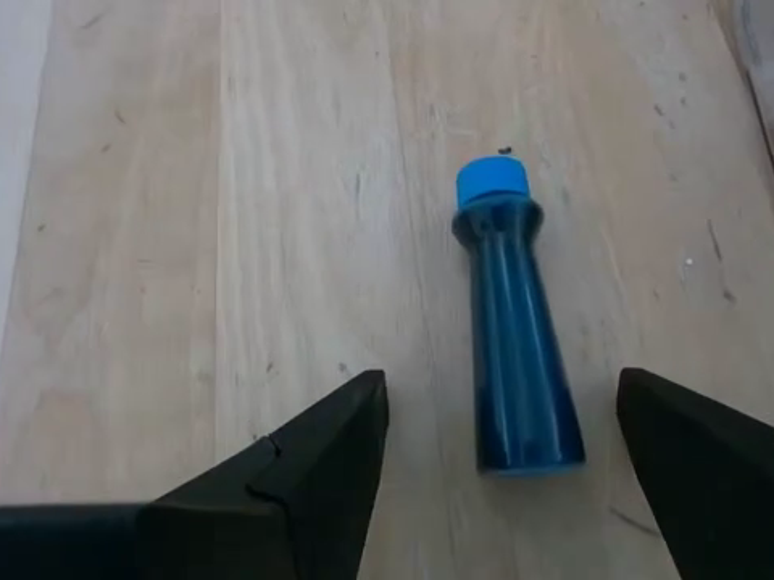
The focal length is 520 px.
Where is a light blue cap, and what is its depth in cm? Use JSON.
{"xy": [495, 174], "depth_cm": 11.0}
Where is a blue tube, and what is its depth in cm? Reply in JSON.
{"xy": [528, 424], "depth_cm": 9.3}
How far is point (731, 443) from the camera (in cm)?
7.1
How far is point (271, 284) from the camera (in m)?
0.12
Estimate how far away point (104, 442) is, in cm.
10.6
